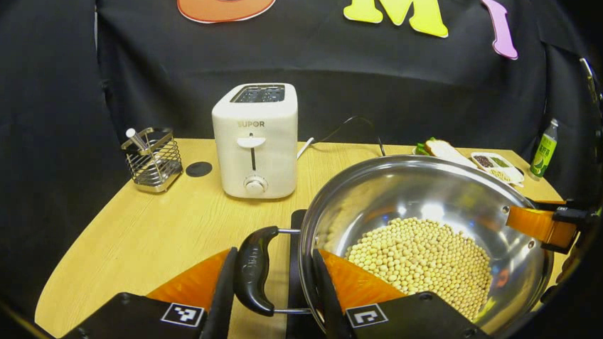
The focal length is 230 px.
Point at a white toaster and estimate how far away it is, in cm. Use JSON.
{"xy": [253, 114], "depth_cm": 27.1}
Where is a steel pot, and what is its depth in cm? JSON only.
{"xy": [399, 185], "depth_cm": 22.0}
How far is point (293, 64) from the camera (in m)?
0.52
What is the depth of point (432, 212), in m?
0.21
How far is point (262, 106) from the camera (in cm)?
29.0
